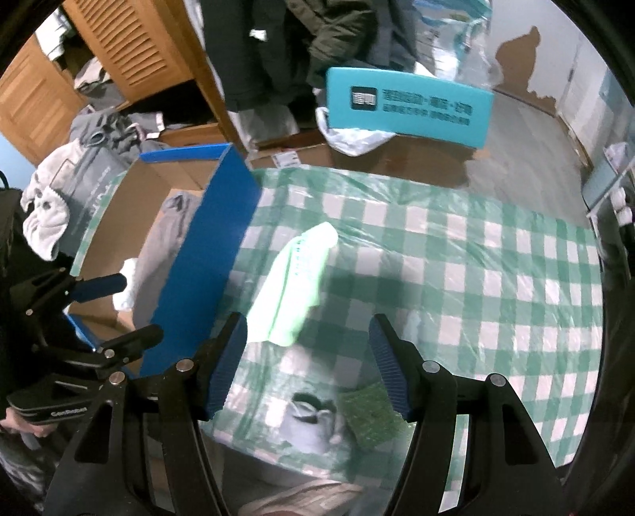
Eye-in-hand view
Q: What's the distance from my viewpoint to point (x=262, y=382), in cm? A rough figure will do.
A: 26 cm
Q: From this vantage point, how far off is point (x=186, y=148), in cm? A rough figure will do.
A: 29 cm
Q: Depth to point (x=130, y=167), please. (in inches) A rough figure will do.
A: 13 in
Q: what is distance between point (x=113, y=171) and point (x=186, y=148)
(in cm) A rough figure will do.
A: 49 cm
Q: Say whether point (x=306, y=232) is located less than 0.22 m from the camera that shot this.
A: no
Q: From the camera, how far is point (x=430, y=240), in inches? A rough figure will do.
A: 12 in
